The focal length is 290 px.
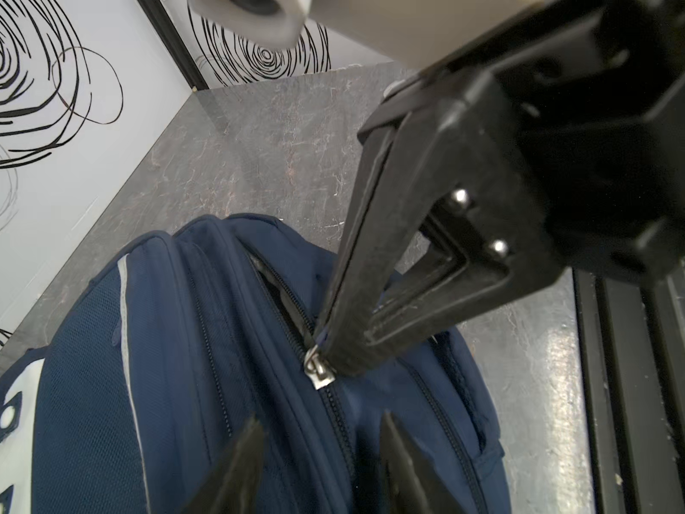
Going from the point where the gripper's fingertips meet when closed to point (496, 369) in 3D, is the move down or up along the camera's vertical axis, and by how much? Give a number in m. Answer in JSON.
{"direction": "down", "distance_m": 0.036}

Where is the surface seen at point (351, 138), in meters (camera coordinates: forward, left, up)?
(0.446, -0.011, 0.170)

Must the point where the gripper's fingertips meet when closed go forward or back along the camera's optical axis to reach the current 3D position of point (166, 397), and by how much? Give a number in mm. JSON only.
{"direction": "forward", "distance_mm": 27}

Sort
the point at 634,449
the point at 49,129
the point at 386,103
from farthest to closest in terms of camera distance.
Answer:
1. the point at 49,129
2. the point at 634,449
3. the point at 386,103

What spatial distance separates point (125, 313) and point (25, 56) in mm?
579

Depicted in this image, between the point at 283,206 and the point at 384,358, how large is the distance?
1.105 feet

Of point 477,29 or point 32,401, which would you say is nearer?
point 477,29

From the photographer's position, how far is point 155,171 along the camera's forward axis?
539 mm

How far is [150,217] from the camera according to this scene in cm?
46.7

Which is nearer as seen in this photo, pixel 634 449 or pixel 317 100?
pixel 634 449

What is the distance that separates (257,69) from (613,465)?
0.810m

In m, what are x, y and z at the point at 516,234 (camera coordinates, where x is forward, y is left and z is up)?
(0.089, -0.051, 0.006)

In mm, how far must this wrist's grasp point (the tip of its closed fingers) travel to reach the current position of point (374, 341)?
32

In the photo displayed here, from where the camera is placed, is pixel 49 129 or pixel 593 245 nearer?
pixel 593 245

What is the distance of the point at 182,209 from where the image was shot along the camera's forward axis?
457 mm

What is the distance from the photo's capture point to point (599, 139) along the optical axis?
0.215 feet

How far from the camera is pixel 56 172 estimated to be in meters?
0.475

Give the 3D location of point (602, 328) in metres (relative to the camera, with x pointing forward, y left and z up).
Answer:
(0.250, -0.211, -0.055)

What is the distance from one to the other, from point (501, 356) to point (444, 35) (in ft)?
0.791

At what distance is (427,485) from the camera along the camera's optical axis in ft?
0.208

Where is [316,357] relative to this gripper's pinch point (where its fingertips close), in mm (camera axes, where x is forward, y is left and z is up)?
(10, 2, 18)

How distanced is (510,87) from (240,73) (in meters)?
0.772

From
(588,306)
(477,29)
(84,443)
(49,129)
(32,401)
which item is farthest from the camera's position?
(49,129)

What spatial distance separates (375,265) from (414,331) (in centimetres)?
2.8

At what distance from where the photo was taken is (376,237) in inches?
3.36

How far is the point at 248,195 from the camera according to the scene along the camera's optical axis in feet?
1.431

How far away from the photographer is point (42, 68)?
0.447 meters
